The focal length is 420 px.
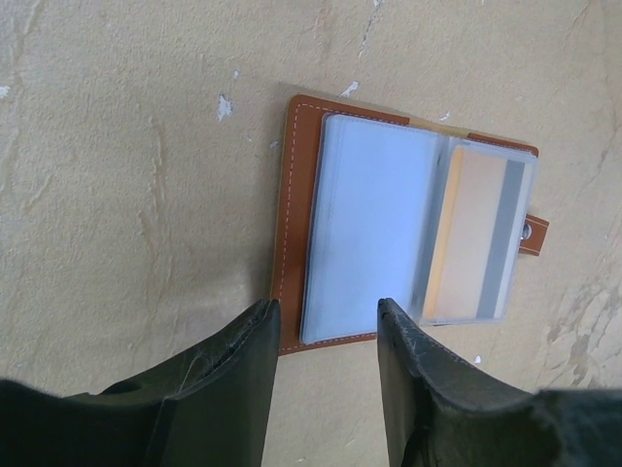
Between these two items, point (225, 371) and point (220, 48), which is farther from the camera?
point (220, 48)

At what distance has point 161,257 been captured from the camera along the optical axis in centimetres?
15.6

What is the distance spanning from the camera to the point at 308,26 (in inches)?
6.33

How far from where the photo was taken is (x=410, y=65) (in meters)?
0.184

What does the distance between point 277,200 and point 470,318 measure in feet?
0.412

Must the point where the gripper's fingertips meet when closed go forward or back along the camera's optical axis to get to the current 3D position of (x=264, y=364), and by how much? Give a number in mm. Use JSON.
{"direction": "back", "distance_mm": 30}

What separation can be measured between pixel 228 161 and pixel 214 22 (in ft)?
0.154

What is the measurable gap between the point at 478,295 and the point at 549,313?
10.3 cm

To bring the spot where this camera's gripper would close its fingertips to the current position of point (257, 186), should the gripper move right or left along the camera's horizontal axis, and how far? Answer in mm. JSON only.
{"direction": "left", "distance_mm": 27}

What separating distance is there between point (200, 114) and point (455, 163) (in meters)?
0.116

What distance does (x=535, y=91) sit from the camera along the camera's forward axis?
22.4cm

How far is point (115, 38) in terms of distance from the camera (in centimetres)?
13.5

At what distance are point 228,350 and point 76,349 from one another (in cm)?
8.5

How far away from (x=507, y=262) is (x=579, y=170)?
0.095 metres

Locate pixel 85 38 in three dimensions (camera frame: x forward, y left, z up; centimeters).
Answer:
(13.2, 6.8, 5.9)

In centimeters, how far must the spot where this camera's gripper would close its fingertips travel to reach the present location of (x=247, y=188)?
5.6

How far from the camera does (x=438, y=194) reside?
195mm

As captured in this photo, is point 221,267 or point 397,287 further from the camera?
point 397,287

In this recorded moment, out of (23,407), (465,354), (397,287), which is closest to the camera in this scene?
(23,407)

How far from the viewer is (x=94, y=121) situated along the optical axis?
0.138m

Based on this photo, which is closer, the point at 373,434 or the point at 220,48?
the point at 220,48

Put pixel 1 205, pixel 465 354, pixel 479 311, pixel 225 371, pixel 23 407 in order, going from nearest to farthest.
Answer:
pixel 23 407 → pixel 225 371 → pixel 1 205 → pixel 479 311 → pixel 465 354

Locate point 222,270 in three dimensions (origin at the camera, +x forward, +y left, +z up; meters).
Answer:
(0.167, 0.034, -0.015)

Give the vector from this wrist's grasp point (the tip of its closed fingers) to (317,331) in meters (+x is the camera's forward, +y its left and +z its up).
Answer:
(0.032, 0.003, -0.016)

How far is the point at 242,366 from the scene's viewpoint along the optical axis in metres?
0.093

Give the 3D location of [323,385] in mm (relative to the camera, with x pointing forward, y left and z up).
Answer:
(203, -6, -74)

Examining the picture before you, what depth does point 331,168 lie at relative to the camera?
16.8cm
